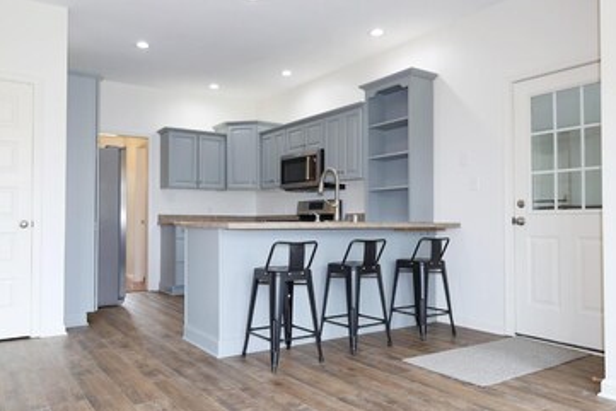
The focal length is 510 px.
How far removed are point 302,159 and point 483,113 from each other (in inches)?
89.7

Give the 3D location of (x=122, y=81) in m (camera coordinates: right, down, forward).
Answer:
(-2.44, -1.62, 6.50)

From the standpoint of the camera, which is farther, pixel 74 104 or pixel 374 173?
pixel 374 173

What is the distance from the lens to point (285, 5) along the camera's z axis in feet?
14.0

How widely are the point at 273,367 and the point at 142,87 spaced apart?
194 inches

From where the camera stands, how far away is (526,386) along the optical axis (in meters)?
2.97

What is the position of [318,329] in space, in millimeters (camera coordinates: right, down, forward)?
(60, 858, 3496)

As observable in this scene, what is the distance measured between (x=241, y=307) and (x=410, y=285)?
171 centimetres

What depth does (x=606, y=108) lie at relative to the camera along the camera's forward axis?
2.85 meters

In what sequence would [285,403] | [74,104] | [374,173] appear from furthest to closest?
[374,173]
[74,104]
[285,403]

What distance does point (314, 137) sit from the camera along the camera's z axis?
6.08 metres

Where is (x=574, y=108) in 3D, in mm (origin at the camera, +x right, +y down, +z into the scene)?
(1971, -722, 3973)

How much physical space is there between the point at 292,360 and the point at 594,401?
1.73 metres

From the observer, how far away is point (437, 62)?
16.0ft

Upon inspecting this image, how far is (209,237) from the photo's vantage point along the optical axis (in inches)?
143

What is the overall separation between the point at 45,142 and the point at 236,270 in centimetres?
187

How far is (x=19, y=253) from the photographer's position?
12.5 feet

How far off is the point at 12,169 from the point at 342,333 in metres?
2.89

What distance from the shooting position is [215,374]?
3052 millimetres

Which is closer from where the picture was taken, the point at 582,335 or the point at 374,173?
the point at 582,335

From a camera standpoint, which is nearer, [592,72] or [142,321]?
[592,72]

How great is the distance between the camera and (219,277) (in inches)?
137

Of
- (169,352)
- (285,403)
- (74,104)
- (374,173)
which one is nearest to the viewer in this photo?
(285,403)
